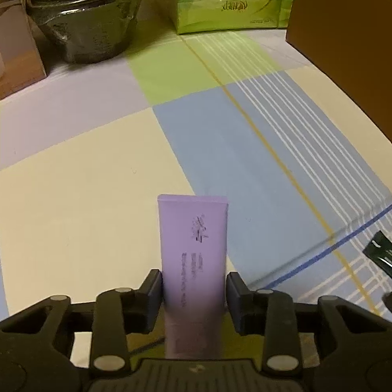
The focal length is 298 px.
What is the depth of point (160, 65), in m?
0.27
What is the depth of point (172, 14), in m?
0.29
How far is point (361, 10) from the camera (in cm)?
18.9
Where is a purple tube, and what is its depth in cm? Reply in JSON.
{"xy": [193, 256], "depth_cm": 13.2}
